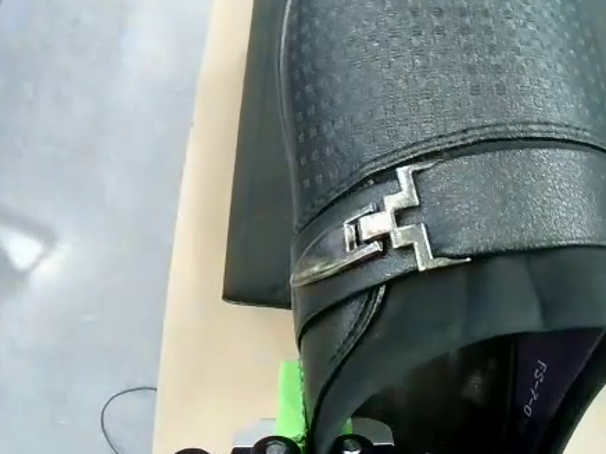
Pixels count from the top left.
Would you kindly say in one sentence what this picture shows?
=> The picture shows a close-up, from a gripper's camera, of a black shoe with a silver metal ornament over a tan surface.
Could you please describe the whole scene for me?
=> A black slip-on style shoe with a textured upper and a strap with a silver metal ornament fills much of the view. It is above a tan surface, with a flat dark item beside it and a bit of bright green at the bottom near the gripper. A grey floor is visible on the left.
Could you estimate how much farther the surface at (x=131, y=317) is from the camera than the surface at (x=368, y=215), in centimetres? Leave out the unit.
=> 105.4
Does the black shoe seen at (x=449, y=128) sit beyond the 20 centimeters mark from the camera? (yes/no)
=> No
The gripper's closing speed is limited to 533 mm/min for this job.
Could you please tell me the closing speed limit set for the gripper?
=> The gripper's closing speed limit is 533 mm/min.
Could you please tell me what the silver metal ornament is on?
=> The silver metal ornament is on the strap across the black shoe.
What's the as-the-crow-flies distance from the surface at (x=139, y=381) to the black shoe seen at (x=449, y=128), in centimetres? Leave out the unit.
=> 119.6
